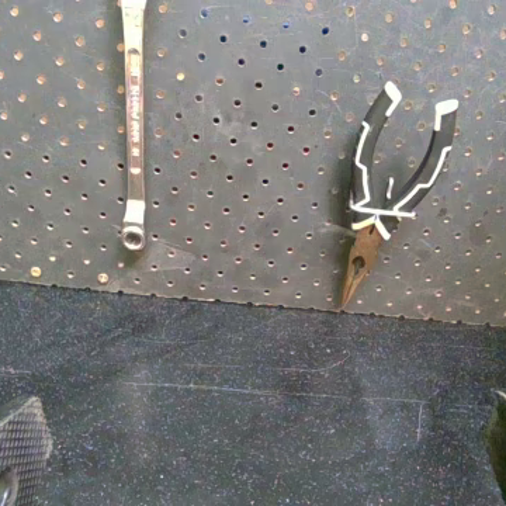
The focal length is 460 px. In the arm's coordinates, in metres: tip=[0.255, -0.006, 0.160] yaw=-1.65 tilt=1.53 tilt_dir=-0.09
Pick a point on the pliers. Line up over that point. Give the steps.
Pliers: pixel (383, 217)
Spot straight below the gripper: below the image
Error right in the image: about 0.080 m
Error up in the image: about 0.222 m
Image right, in the arm's axes = (cos(yaw), sin(yaw)) = (cos(-1.65), sin(-1.65)) = (-0.079, -0.997)
Image up, in the arm's axes = (-sin(yaw), cos(yaw)) = (0.997, -0.079)
Move = error right * image right + error up * image up = 0.080 * (-0.079, -0.997) + 0.222 * (0.997, -0.079) = (0.215, -0.097) m
Target = tip + move = (0.255, -0.006) + (0.215, -0.097) = (0.470, -0.103) m
Length of the move = sqrt(0.215^2 + (-0.097)^2) = 0.236 m
Already lined up (within 0.02 m)? 0.236 >= 0.02, so no
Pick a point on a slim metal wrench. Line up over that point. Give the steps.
Slim metal wrench: pixel (130, 20)
Spot straight below the gripper: below the image
Error right in the image: about -0.101 m
Error up in the image: about 0.241 m
Image right, in the arm's axes = (cos(yaw), sin(yaw)) = (cos(-1.65), sin(-1.65)) = (-0.079, -0.997)
Image up, in the arm's axes = (-sin(yaw), cos(yaw)) = (0.997, -0.079)
Move = error right * image right + error up * image up = -0.101 * (-0.079, -0.997) + 0.241 * (0.997, -0.079) = (0.248, 0.082) m
Target = tip + move = (0.255, -0.006) + (0.248, 0.082) = (0.503, 0.076) m
Length of the move = sqrt(0.248^2 + 0.082^2) = 0.261 m
Already lined up (within 0.02 m)? 0.261 >= 0.02, so no
